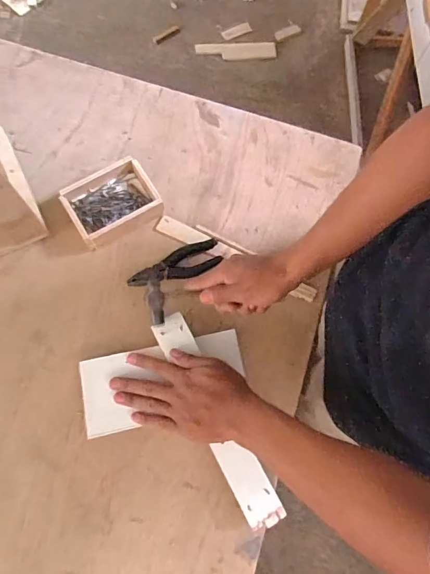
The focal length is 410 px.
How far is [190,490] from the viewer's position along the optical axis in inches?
21.80

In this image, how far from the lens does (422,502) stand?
0.306 metres

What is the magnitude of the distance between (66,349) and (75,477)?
0.172 metres

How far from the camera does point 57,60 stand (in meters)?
0.743

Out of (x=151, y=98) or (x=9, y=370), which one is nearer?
(x=9, y=370)

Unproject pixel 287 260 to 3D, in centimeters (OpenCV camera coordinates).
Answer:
(8.8, -3.3, 50.6)

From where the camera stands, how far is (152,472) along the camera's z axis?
0.560m

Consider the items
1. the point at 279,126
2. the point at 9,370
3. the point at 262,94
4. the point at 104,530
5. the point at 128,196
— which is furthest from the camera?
the point at 262,94

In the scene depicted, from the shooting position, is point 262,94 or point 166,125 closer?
point 166,125

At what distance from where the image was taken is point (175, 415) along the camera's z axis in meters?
0.535

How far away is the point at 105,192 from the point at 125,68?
142.3cm

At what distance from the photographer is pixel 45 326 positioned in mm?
609

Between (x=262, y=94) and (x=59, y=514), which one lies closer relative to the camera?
(x=59, y=514)

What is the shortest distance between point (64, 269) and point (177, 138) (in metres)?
0.291

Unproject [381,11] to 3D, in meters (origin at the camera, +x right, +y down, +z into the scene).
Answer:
(0.629, -1.037, 1.562)

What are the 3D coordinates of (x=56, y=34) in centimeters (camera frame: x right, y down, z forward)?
(-68.9, -109.8, 180.0)

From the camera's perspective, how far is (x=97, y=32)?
5.897 feet

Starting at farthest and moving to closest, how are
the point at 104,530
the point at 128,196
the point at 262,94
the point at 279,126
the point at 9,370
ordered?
1. the point at 262,94
2. the point at 279,126
3. the point at 128,196
4. the point at 9,370
5. the point at 104,530

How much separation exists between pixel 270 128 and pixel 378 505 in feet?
1.946

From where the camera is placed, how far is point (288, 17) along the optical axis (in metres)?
1.778

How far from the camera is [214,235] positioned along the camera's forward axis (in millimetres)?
652

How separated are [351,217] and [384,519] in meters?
0.306

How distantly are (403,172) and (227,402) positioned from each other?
1.074ft
